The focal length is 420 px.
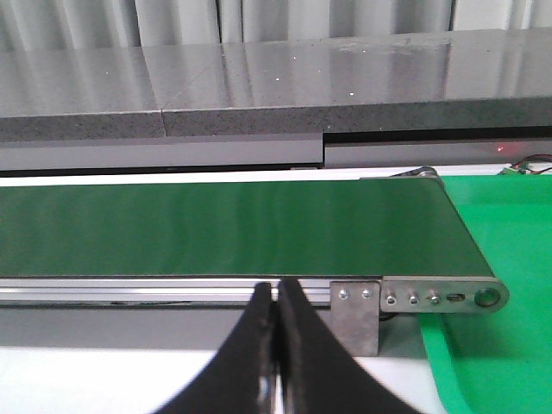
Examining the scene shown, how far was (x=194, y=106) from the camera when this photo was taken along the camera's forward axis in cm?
57.8

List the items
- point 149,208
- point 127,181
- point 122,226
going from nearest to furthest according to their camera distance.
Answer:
point 122,226 → point 149,208 → point 127,181

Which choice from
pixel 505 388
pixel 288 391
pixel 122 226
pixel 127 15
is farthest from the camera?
pixel 127 15

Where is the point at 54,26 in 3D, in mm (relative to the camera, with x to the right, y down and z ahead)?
(-604, -462, 1146)

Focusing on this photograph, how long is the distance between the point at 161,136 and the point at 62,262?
0.294m

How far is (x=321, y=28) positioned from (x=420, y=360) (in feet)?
2.958

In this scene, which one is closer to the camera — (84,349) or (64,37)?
(84,349)

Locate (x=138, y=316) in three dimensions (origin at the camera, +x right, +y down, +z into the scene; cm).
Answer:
(-12.3, 10.3, 36.9)

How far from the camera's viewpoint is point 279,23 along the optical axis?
103.8cm

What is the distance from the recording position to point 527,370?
288mm

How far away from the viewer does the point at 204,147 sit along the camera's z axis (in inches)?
23.61

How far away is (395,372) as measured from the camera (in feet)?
0.983

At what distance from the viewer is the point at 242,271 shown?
300 mm

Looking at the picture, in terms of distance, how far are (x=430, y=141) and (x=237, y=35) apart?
66.4 centimetres

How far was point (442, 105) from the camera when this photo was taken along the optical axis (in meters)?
0.533

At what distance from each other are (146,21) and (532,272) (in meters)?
1.063

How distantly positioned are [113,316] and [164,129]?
0.948ft

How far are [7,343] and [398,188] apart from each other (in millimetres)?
358

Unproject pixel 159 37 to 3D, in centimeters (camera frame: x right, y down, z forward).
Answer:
(-31.6, -42.3, 111.9)

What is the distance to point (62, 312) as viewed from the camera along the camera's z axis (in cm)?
37.8

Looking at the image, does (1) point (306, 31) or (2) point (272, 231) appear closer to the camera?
(2) point (272, 231)

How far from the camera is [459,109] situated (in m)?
0.534

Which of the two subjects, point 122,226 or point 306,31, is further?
point 306,31
